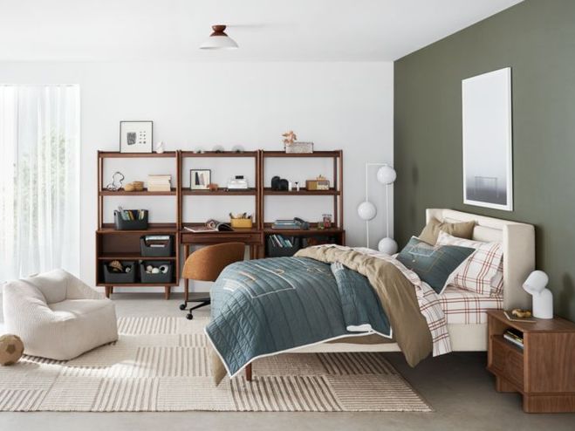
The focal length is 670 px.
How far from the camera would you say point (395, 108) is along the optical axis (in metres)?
7.64

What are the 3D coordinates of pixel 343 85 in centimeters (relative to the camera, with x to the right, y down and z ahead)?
(64, -149, 767)

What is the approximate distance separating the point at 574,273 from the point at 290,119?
424cm

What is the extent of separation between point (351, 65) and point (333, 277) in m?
3.74

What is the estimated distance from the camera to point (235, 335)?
4.05 meters

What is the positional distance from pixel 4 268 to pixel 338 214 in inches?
152

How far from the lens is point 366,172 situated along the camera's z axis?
7.72m

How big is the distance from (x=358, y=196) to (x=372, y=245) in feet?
1.96

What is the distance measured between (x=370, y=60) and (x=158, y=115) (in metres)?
2.49

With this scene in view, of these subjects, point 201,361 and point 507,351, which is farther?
point 201,361

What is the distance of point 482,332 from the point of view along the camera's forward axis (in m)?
4.37

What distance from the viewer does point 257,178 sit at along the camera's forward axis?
292 inches

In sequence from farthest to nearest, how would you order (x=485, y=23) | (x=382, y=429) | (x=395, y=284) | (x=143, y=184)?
(x=143, y=184) > (x=485, y=23) > (x=395, y=284) > (x=382, y=429)

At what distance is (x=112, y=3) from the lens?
483cm

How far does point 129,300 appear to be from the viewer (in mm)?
7226

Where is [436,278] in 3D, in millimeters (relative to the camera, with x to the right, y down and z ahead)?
(1012, 429, 4507)

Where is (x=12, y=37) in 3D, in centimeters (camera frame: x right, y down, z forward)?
(-254, -164, 618)

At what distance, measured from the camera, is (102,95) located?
24.8 feet

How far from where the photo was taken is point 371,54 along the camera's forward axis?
716 centimetres

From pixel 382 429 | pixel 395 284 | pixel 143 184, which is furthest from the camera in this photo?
pixel 143 184

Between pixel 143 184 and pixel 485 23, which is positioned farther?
pixel 143 184

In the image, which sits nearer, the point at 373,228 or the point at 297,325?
the point at 297,325

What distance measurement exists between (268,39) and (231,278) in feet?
8.43
